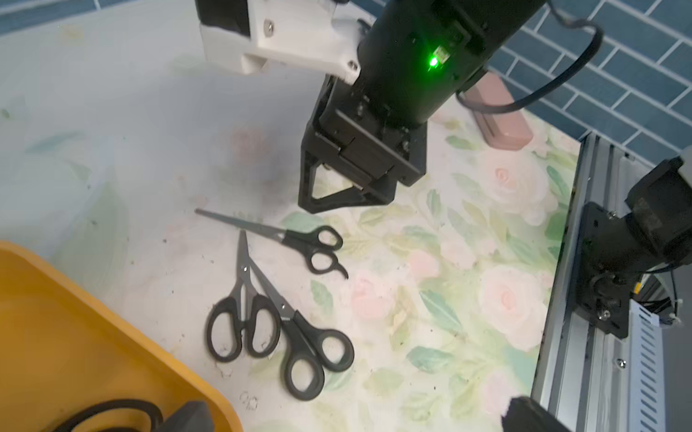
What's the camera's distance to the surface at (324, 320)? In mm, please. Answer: 292 millimetres
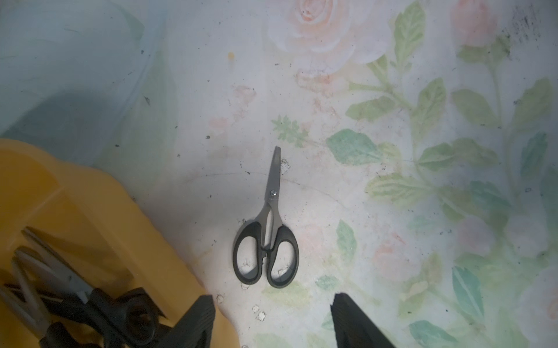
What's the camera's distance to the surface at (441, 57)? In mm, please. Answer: 184 millimetres
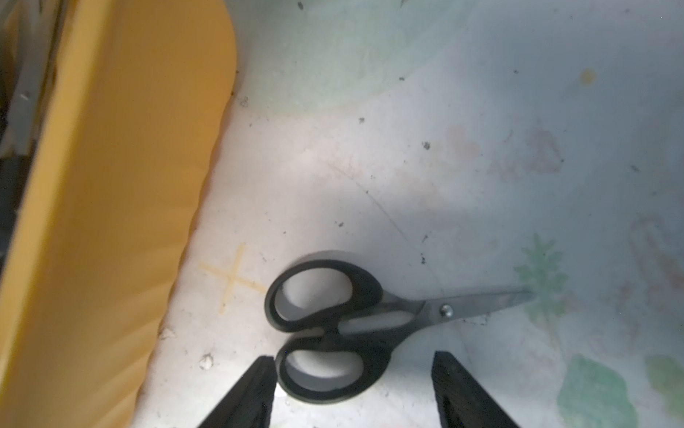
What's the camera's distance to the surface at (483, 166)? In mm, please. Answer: 109 millimetres
